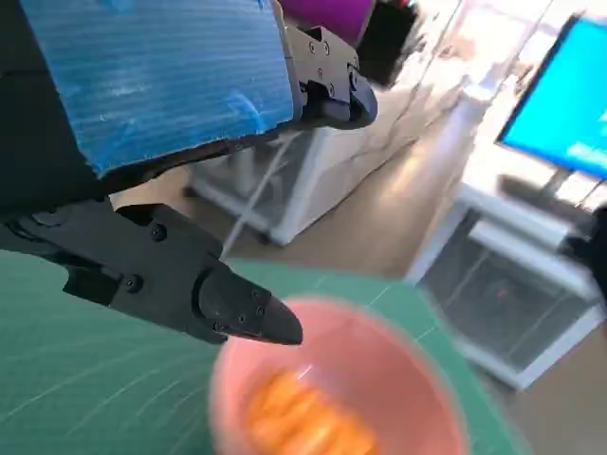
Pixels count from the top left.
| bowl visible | Y |
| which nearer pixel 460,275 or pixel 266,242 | Pixel 460,275 |
